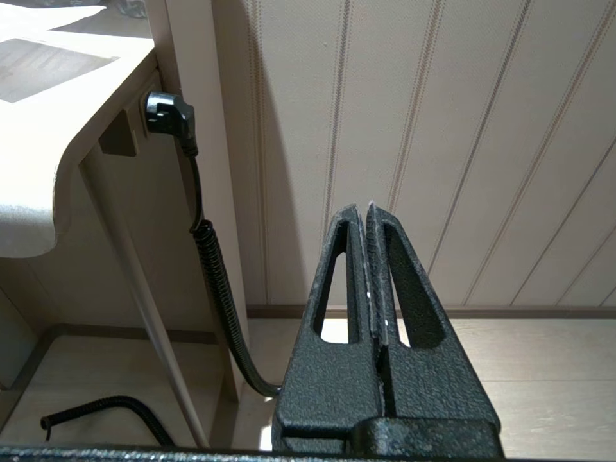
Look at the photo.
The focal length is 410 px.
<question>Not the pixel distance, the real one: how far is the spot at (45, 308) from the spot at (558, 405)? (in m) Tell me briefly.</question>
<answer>1.162 metres or so.</answer>
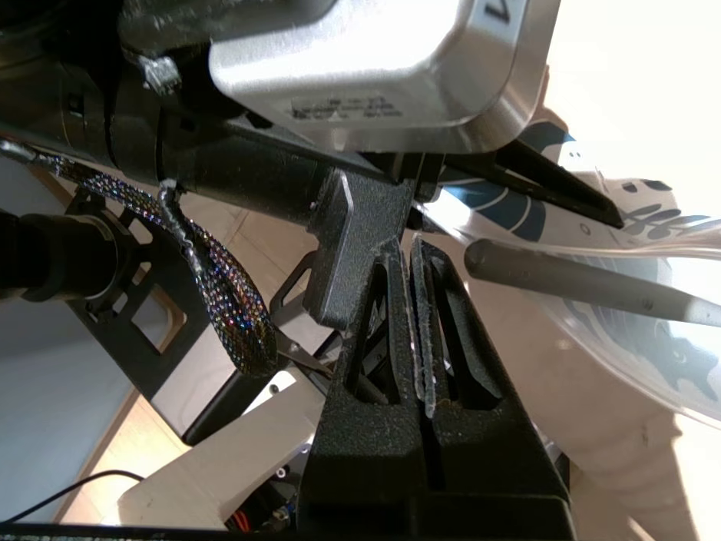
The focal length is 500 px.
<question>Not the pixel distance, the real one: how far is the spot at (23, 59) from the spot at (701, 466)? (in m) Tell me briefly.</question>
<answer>0.294 metres or so.</answer>
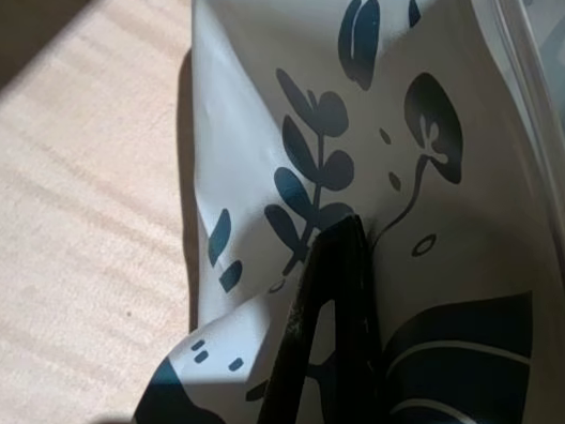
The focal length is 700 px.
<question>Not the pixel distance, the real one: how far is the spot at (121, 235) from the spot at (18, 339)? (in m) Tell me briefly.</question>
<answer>0.041 metres or so.</answer>
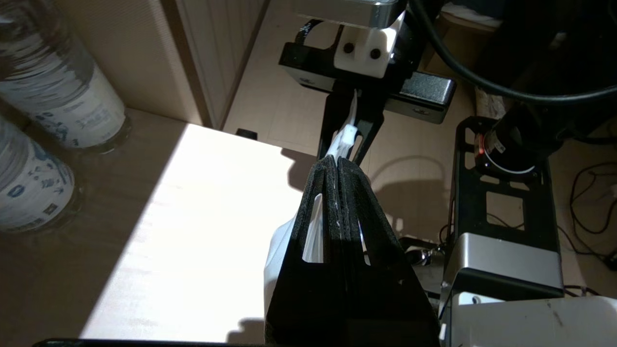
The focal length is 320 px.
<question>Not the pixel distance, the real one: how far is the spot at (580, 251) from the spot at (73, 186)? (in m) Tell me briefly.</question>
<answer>1.557 metres or so.</answer>
